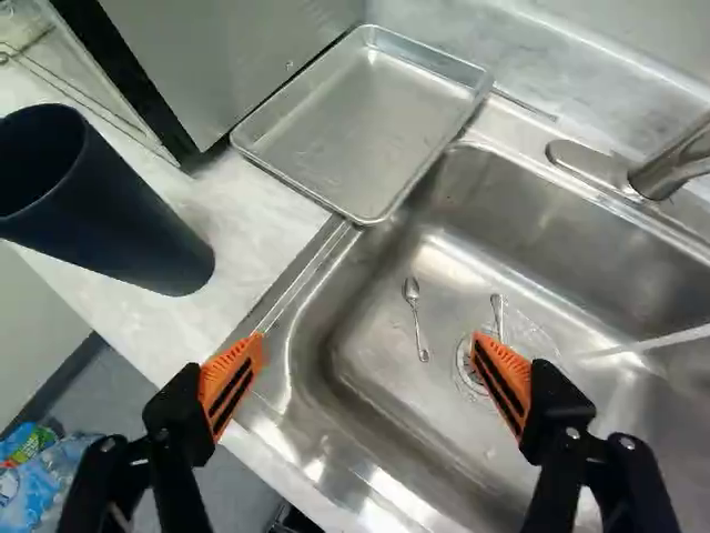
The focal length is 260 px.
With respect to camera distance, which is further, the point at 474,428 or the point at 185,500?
the point at 474,428

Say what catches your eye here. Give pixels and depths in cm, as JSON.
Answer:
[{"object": "shallow metal tray", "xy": [355, 123], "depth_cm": 37.6}]

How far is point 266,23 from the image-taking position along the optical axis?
0.953ft

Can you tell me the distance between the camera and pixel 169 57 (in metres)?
0.232

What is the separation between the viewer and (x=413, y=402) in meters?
0.447

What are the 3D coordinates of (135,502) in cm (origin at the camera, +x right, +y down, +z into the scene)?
(-9.1, 8.8, 10.1)

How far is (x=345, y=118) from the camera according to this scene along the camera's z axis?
379 mm

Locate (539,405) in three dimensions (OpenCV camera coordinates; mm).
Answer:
(74, 54, 112)

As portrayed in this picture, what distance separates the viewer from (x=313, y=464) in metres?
0.243

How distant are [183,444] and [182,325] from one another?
0.209 metres

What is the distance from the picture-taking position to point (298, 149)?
1.169 feet

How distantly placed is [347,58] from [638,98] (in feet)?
1.339

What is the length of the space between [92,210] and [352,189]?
24.6 cm

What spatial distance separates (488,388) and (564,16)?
46.7 cm

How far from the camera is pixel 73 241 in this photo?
16.1 cm

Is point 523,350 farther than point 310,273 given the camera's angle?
Yes

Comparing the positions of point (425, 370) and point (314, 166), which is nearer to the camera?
point (314, 166)

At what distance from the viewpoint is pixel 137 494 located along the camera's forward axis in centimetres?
10.3
